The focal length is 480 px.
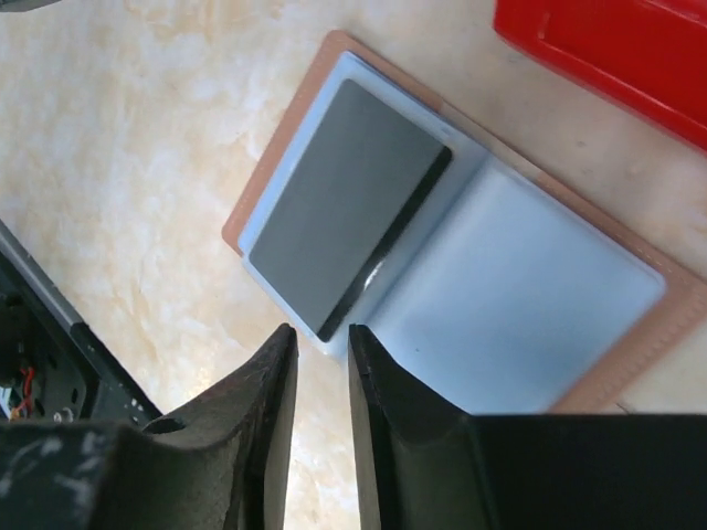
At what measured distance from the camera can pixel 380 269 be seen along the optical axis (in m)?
0.174

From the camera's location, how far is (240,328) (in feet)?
0.747

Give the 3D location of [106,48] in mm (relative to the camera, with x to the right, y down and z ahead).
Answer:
(-150, -132, 284)

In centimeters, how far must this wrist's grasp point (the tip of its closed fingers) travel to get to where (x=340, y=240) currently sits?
4.4

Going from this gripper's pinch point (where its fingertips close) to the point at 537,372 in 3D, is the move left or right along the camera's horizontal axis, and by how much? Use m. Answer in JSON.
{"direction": "right", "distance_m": 0.066}

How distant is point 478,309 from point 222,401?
0.325 feet

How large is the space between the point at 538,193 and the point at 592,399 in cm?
6.4

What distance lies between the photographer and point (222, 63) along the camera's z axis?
9.02 inches

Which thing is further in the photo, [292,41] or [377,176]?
[292,41]

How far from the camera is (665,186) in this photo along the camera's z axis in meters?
0.134

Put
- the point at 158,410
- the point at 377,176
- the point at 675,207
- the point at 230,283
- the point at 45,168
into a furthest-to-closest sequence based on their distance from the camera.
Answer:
the point at 45,168 > the point at 158,410 > the point at 230,283 > the point at 377,176 > the point at 675,207

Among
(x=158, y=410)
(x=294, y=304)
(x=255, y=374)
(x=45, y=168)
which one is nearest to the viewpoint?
(x=255, y=374)

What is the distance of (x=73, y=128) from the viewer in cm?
30.9

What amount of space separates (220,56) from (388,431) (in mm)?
212

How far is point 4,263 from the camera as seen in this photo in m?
0.357

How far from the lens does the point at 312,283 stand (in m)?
0.188

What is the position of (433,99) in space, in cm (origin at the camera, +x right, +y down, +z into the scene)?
(2.8, -5.8, 17.0)

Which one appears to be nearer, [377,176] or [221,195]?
[377,176]

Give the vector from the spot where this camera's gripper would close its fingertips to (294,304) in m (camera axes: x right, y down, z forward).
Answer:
(-0.015, -0.006, 0.044)

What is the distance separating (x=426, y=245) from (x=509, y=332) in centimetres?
4.0

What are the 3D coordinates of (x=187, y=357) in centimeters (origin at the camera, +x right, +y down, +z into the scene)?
(-8.8, 4.9, 25.0)

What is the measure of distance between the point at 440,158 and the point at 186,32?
16.7 cm

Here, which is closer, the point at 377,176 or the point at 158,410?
the point at 377,176

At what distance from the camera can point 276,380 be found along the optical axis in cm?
10.5

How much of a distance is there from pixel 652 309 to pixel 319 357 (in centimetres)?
12.1

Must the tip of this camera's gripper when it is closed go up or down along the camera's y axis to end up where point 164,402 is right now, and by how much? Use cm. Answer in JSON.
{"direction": "down", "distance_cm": 5.6}

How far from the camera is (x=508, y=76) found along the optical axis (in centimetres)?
15.6
